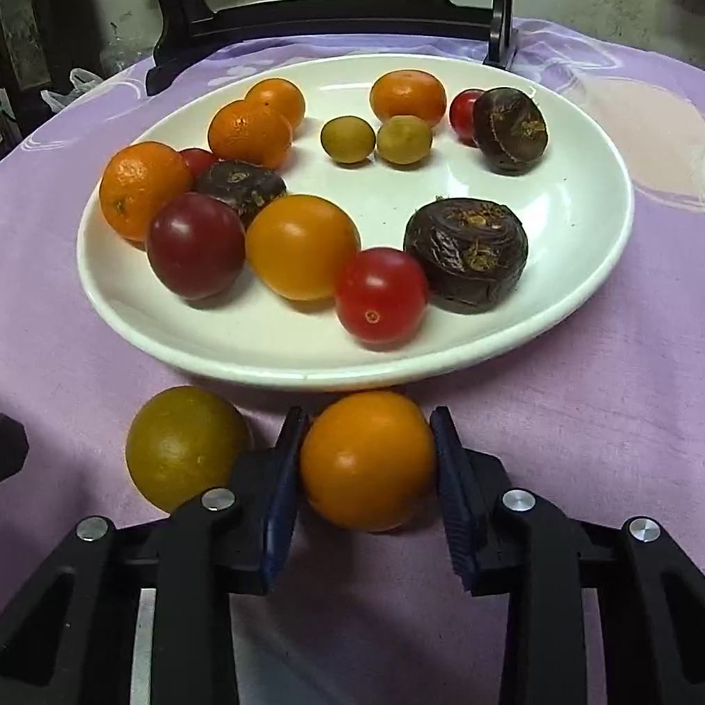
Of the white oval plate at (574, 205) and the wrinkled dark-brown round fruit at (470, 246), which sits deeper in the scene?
the white oval plate

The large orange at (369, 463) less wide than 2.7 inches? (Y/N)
Y

